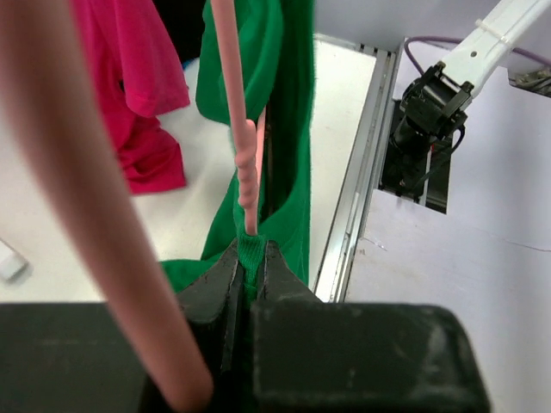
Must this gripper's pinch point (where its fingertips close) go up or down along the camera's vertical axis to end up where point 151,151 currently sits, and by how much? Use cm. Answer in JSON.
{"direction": "up", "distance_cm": 10.1}

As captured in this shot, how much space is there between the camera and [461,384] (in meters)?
0.030

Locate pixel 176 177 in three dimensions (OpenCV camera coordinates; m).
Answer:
(-0.137, -0.048, 0.501)

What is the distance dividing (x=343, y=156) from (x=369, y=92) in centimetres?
16.8

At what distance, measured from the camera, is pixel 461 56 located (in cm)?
43.5

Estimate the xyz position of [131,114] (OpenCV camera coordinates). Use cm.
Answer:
(-18.8, -12.9, 45.8)

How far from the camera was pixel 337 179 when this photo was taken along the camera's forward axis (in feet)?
1.770

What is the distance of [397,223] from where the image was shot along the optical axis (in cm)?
51.3

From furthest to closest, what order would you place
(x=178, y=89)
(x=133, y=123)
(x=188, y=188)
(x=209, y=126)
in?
(x=209, y=126), (x=188, y=188), (x=133, y=123), (x=178, y=89)

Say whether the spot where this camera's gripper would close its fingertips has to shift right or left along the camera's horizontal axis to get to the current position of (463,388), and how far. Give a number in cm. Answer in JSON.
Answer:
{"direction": "right", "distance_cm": 2.3}

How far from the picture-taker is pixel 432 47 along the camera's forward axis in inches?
27.91

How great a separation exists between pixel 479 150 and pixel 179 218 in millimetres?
534

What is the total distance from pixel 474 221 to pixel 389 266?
0.577ft

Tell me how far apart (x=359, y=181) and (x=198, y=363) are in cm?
51.8

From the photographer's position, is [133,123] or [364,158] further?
[364,158]

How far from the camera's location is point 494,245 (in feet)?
1.693

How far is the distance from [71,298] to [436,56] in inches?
30.90

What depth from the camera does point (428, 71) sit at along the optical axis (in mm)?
454

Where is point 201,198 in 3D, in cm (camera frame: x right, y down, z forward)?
(-10.1, -1.7, 50.1)

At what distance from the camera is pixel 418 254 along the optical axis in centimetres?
49.3

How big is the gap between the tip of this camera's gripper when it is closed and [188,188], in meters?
0.377

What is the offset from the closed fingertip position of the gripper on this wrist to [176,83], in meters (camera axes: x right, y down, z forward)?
(-0.103, -0.163, 0.241)

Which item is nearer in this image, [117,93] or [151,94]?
[151,94]

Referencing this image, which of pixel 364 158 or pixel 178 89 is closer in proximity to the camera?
pixel 178 89

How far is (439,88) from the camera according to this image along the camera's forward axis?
448mm

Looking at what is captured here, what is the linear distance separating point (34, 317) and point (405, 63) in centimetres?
77.6

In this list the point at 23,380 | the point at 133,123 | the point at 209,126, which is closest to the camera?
the point at 23,380
